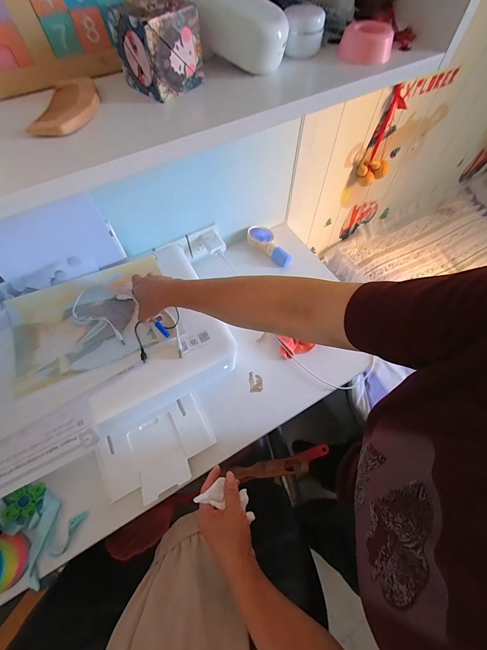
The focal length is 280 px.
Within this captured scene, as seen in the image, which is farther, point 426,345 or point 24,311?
point 24,311

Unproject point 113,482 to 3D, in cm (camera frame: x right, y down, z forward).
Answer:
(-25.0, 30.2, 53.4)

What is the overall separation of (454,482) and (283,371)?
437mm

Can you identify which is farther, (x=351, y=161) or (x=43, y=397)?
(x=351, y=161)

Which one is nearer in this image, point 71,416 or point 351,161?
point 71,416

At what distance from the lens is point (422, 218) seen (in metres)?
1.231

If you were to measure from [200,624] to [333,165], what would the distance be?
1013 mm

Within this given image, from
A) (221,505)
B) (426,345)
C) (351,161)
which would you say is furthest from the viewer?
(351,161)

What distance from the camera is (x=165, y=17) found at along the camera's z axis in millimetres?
246

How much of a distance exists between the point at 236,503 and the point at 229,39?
565 mm

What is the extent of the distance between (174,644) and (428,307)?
47.1cm

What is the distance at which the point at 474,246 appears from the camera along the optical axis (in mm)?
1142

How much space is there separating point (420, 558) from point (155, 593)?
14.52 inches

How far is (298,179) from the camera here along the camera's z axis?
80.1cm

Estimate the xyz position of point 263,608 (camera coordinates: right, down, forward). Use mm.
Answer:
(23, 322, 315)

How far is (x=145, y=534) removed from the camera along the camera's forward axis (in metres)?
0.573

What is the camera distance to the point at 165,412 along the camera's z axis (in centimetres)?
59.9

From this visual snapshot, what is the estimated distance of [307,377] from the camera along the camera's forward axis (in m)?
0.641

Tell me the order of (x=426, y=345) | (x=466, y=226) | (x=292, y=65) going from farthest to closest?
1. (x=466, y=226)
2. (x=292, y=65)
3. (x=426, y=345)

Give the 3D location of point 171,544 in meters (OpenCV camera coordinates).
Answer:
(-0.123, 0.376, 0.475)

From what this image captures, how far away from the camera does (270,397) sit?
62.9 centimetres

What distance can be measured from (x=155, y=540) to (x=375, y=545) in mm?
495

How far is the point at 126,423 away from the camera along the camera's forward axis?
586 millimetres
